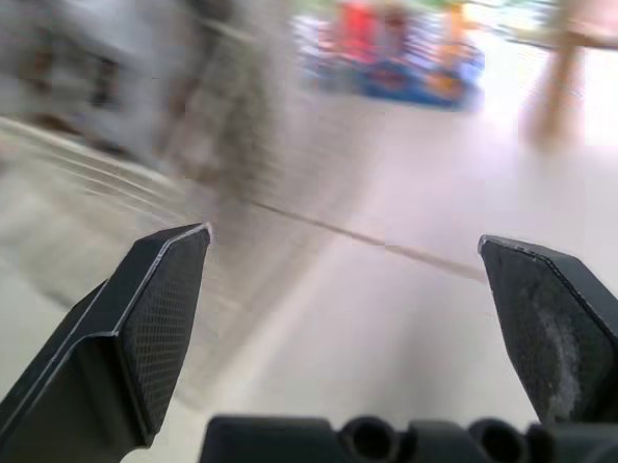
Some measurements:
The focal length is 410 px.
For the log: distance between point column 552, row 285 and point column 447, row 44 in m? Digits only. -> 0.337
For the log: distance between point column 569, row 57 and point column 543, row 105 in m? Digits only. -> 0.047
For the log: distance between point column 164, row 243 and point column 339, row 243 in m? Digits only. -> 0.222
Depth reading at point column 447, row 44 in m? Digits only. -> 0.350
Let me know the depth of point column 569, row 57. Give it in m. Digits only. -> 0.273
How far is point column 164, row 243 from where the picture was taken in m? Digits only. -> 0.078
